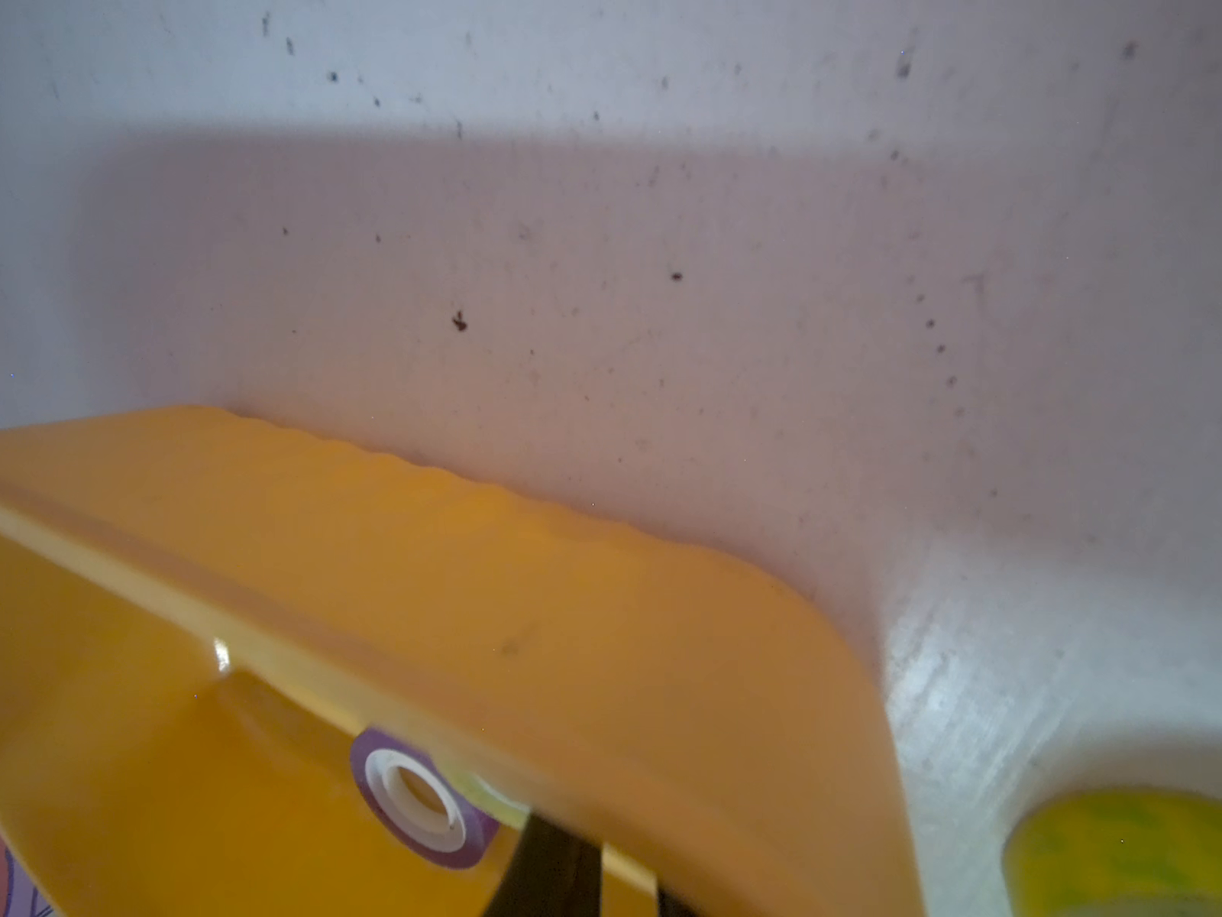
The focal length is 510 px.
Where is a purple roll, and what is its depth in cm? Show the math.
Location: (447, 835)
Edge pixels: (354, 741), (479, 860)
Span in pixels = sqrt((479 - 354)**2 + (860 - 741)**2) = 173 px
Real span ~ 5.4 cm
Distance = focal length * real span / span in pixels = 510 * 5.4 / 173 = 15.9 cm
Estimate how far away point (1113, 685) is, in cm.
8.6
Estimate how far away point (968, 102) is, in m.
0.07
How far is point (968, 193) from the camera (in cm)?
7.4
